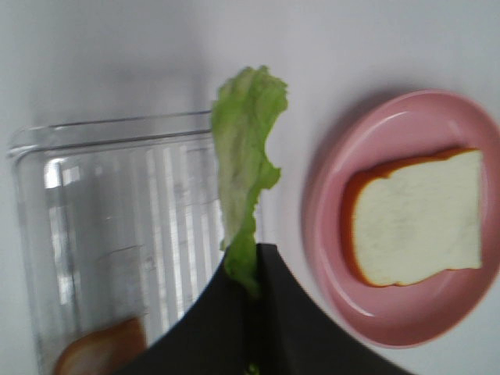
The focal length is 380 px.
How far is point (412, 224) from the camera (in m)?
0.316
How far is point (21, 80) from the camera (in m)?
0.232
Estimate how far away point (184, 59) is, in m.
0.264
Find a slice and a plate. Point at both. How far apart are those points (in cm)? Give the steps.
Slice: pixel (410, 219), depth ≈ 31.5 cm
Plate: pixel (427, 121), depth ≈ 33.2 cm
Difference in the image plane ≈ 8.4 cm
Depth difference = 33.2 - 31.5 = 1.7 cm
Distance = sqrt(difference in the image plane^2 + depth difference^2) = sqrt(8.4^2 + 1.7^2) = 8.6 cm
